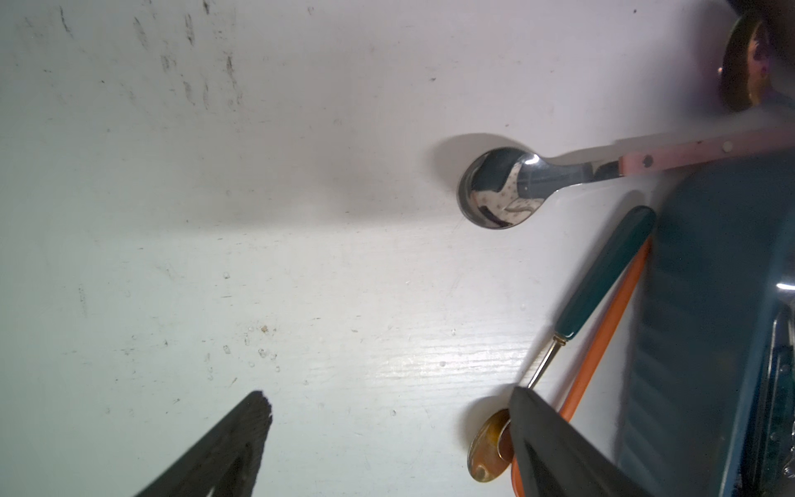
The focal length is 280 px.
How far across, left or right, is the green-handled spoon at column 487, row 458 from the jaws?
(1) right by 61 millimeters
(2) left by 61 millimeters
1

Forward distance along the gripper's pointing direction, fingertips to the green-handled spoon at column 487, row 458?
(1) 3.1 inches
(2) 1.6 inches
2

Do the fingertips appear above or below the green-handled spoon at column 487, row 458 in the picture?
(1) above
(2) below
1

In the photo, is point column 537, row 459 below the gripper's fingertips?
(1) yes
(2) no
1

